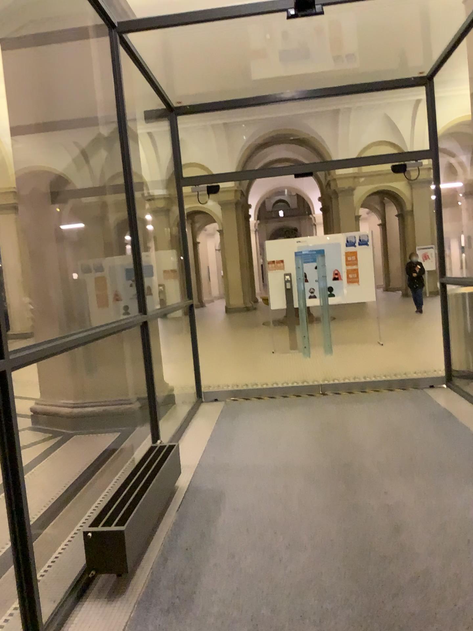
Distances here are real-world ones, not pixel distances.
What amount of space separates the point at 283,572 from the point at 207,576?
0.35 meters

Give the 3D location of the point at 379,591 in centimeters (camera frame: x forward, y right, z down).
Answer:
(220, 60, 118)

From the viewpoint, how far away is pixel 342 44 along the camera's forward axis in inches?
171

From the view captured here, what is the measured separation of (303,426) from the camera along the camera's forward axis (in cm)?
455

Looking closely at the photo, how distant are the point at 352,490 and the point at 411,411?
1.66m

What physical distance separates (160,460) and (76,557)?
0.80 meters

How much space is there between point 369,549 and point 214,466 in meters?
1.50

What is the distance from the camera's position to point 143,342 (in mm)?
3750

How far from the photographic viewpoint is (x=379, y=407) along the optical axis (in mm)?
4891

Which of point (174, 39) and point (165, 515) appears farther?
point (174, 39)

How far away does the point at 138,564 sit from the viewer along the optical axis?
8.46 ft

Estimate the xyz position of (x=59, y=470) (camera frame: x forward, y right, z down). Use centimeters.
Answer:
(405, -136, 125)

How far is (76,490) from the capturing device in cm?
294

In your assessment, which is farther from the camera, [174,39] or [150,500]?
[174,39]

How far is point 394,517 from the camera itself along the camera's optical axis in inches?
111

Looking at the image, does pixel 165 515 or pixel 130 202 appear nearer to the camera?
pixel 165 515

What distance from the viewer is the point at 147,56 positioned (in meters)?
4.22

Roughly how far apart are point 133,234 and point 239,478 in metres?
1.89

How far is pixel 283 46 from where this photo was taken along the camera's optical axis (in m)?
4.33

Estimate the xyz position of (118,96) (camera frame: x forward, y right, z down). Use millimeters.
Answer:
(3803, -848, -1537)

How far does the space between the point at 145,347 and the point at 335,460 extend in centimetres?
157
